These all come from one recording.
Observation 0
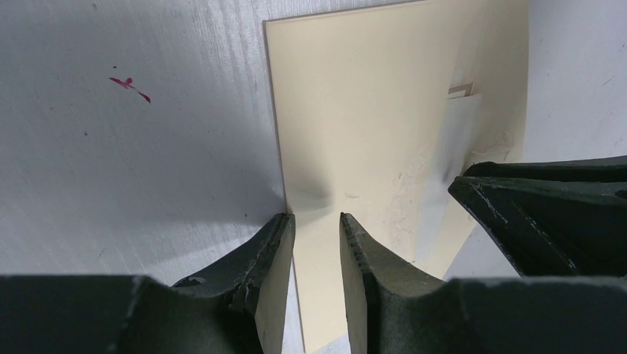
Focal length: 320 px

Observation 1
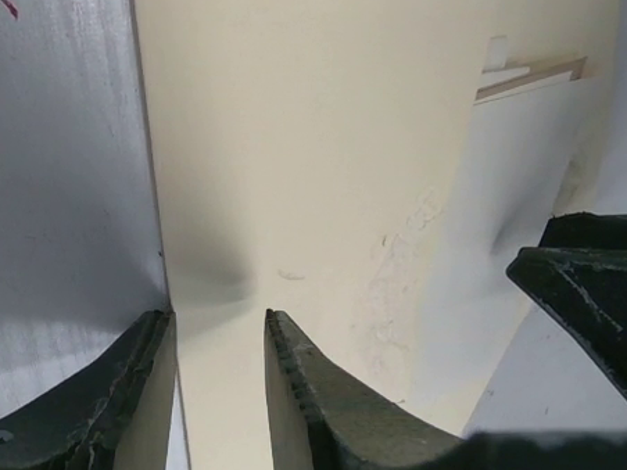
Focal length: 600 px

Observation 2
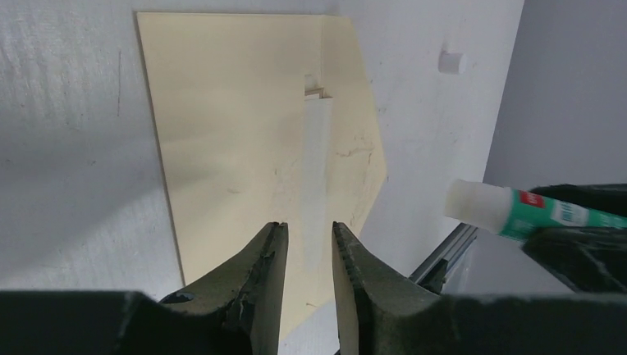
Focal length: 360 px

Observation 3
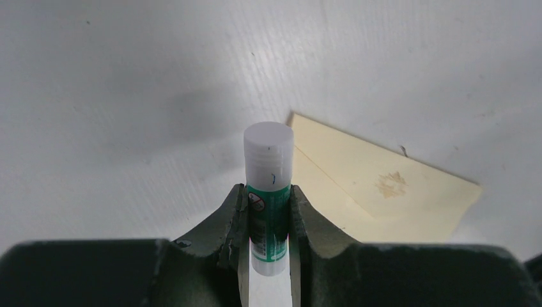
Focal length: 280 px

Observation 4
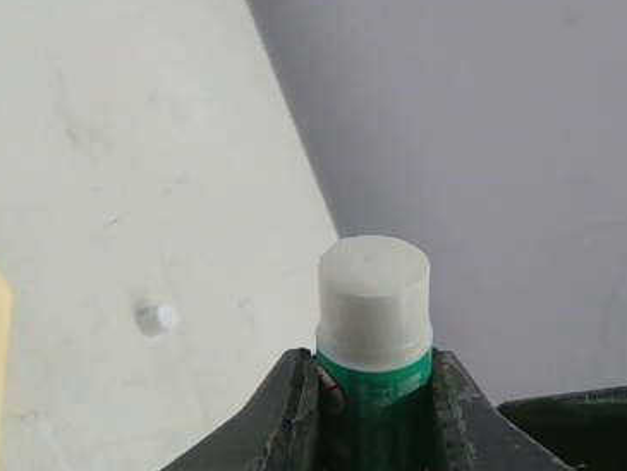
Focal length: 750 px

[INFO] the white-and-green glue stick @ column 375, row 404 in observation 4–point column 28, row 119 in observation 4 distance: 47.6 cm
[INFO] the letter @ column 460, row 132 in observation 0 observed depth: 18.6 cm
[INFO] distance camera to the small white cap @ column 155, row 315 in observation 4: 54.1 cm
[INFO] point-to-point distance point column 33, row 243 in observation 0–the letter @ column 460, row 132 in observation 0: 19.9 cm
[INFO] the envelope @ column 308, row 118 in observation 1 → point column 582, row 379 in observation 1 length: 28.0 cm
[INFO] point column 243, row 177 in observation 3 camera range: 20.8 cm
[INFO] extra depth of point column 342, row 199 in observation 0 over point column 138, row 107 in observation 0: 6.7 cm
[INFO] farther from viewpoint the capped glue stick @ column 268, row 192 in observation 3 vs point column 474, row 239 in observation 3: Point column 474, row 239 in observation 3
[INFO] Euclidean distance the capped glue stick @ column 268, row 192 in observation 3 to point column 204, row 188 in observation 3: 9.8 cm
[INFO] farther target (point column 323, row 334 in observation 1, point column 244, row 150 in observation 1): Point column 323, row 334 in observation 1
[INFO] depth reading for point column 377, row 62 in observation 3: 19.8 cm
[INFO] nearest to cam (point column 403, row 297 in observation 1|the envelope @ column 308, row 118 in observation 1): The envelope @ column 308, row 118 in observation 1
